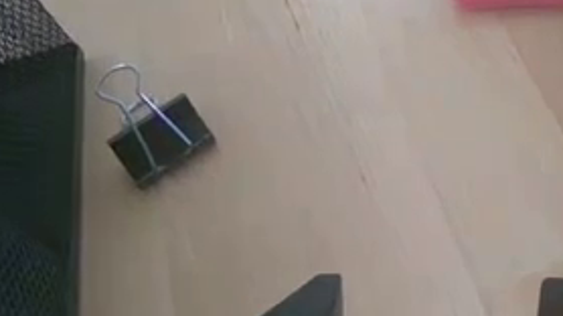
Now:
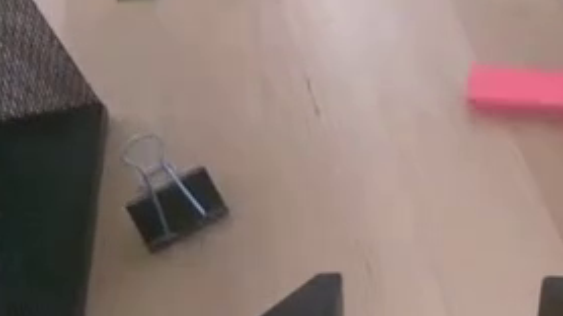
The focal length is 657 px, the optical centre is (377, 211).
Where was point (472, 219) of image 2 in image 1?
[467, 121]
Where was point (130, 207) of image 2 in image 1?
[113, 144]
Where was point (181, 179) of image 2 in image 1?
[162, 109]
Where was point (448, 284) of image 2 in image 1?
[447, 189]
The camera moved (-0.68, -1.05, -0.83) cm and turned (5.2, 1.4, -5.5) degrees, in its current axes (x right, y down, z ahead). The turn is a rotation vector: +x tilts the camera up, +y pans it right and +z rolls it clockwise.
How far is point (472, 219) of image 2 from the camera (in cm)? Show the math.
Match in image 1: (467, 121)
Lens distortion: small
Without the rotation = (467, 121) rotated by (-5.2, -1.4, 5.5) degrees = (455, 189)
Shift in y = 189 − 219 = -30 px
Pixels from centre = 189 − 211 = -22 px
Depth = (focal length × move down − pixels from centre × move ahead) / shift = (657 × (-1.05) − (-22) × (-0.83)) / (-30) = (-689.85 − 18.26) / (-30) = -708.11 / (-30) = 23.6 cm
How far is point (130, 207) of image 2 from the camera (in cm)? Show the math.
Match in image 1: (113, 144)
Lens distortion: small
Without the rotation = (113, 144) rotated by (-5.2, -1.4, 5.5) degrees = (101, 178)
Shift in x = 101 − 130 = -29 px
Pixels from centre = 101 − 377 = -276 px
Depth = (focal length × move right − pixels from centre × move ahead) / shift = (657 × (-0.68) − (-276) × (-0.83)) / (-29) = (-446.76 − 229.08) / (-29) = -675.84 / (-29) = 23.3 cm
